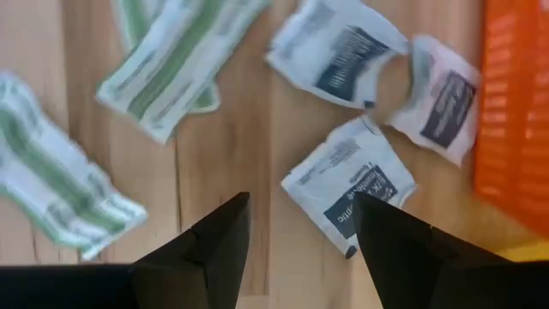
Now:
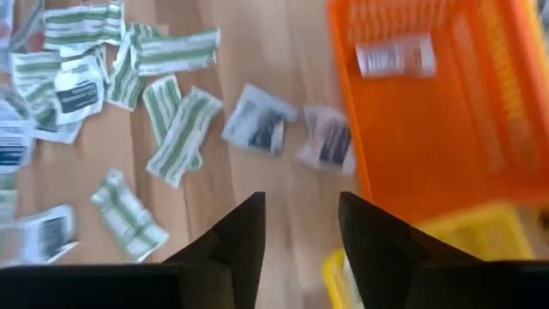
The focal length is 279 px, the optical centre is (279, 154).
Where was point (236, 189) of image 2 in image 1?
[275, 158]
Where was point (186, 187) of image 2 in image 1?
[180, 142]
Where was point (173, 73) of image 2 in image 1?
out of view
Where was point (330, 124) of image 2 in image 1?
[447, 78]
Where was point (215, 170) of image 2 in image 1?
[243, 120]
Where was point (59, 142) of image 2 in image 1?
out of view
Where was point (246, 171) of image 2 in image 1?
[300, 131]
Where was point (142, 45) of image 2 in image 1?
out of view
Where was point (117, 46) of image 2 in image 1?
out of view
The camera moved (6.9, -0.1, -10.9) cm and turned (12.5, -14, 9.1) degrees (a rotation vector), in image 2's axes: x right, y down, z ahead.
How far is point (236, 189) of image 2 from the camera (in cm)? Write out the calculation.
Match in image 1: (275, 158)
Lens distortion: small
Corrected for the turn = (275, 158) rotated by (-12.5, 14, -9.1) degrees = (351, 216)
Shift in x = 351 - 236 = 115 px
Pixels from centre = 351 - 279 = 72 px
Depth = (focal length * move right - pixels from centre * move ahead) / shift = (279 * 6.9 - 72 * (-10.9)) / 115 = (1925.1 - (-784.8)) / 115 = 2709.9 / 115 = 23.6 cm
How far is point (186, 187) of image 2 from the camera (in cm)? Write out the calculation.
Match in image 1: (180, 142)
Lens distortion: small
Corrected for the turn = (180, 142) rotated by (-12.5, 14, -9.1) degrees = (255, 213)
Shift in x = 255 - 186 = 69 px
Pixels from centre = 255 - 279 = -24 px
Depth = (focal length * move right - pixels from centre * move ahead) / shift = (279 * 6.9 - (-24) * (-10.9)) / 69 = (1925.1 - 261.6) / 69 = 1663.5 / 69 = 24.1 cm
